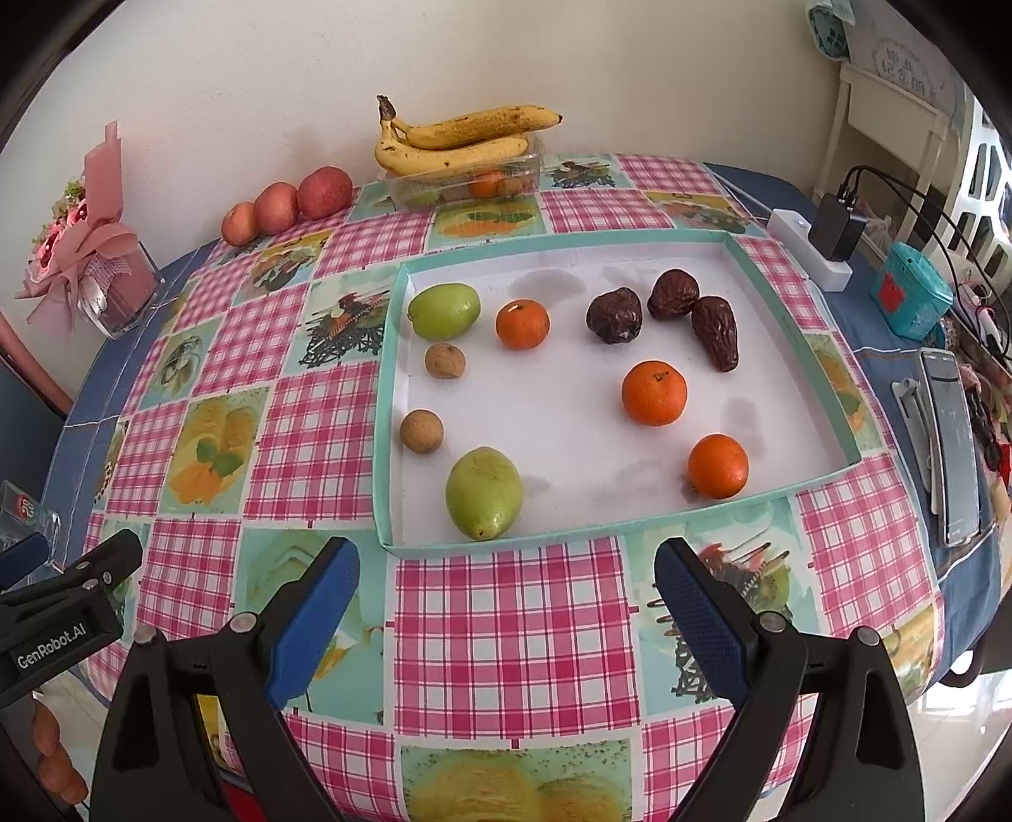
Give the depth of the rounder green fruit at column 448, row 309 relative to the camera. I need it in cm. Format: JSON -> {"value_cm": 24.7}
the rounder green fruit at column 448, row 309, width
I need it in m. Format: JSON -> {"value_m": 0.048}
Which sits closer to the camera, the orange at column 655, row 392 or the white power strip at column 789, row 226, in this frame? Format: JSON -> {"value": "orange"}
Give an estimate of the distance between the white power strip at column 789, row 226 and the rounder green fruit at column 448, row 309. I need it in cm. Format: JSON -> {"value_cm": 38.0}
